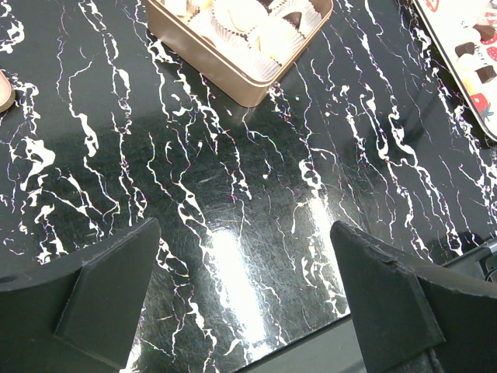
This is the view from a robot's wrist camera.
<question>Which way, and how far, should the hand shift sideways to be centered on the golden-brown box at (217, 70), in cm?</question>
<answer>Roughly 3.8 cm to the left.</answer>
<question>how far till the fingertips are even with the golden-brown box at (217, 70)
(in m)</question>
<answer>The golden-brown box at (217, 70): 0.263 m.</answer>
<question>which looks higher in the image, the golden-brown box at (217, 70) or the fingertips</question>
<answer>The golden-brown box at (217, 70) is higher in the image.</answer>
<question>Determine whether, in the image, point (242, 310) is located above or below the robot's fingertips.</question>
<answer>Point (242, 310) appears below the robot's fingertips in the image.</answer>
